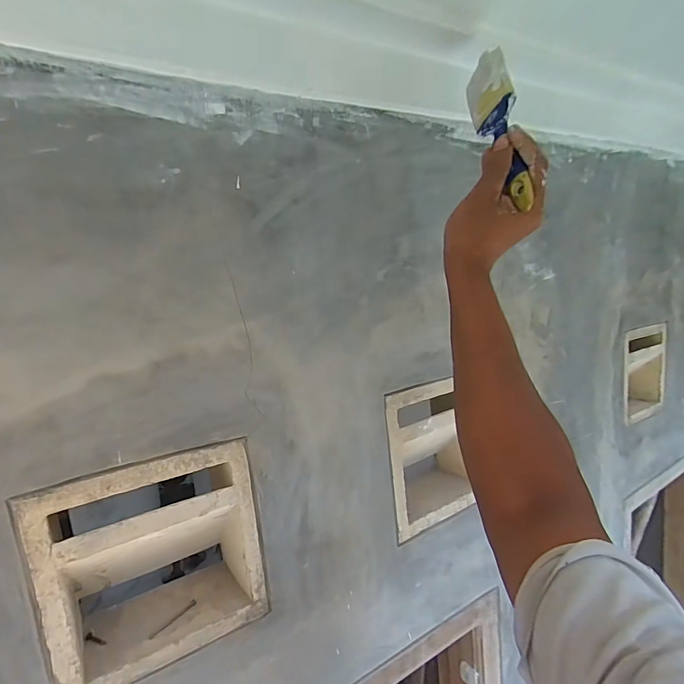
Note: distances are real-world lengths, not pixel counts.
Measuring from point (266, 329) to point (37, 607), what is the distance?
12.18 inches

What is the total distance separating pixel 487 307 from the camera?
41.2cm

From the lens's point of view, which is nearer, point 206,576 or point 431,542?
point 206,576

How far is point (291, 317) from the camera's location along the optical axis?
17.40 inches

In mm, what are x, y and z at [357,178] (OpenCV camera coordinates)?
(17, -182, 487)

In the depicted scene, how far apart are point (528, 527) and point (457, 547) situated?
0.308 metres

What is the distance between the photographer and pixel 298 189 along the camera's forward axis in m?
0.444

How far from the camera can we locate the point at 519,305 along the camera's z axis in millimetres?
678

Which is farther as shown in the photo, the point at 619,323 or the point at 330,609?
the point at 619,323

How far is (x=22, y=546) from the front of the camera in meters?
0.316

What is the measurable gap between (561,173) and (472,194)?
1.350ft

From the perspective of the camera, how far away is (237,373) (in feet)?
1.355

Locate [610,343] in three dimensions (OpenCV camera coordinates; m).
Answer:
(0.528, 0.007, 0.863)

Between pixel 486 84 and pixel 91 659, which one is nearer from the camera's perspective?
pixel 91 659

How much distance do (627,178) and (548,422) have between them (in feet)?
2.397

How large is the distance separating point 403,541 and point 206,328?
380mm

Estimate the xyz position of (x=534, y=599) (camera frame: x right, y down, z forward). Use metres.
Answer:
(0.125, 0.168, 0.270)

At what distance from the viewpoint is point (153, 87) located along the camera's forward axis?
368 millimetres

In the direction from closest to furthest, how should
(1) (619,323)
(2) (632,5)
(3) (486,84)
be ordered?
(3) (486,84) → (1) (619,323) → (2) (632,5)

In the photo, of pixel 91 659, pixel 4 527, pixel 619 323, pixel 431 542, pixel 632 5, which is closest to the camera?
pixel 4 527

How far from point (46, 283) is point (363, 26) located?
18.56 inches

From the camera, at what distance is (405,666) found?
56.5cm

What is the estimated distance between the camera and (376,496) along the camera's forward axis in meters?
0.520
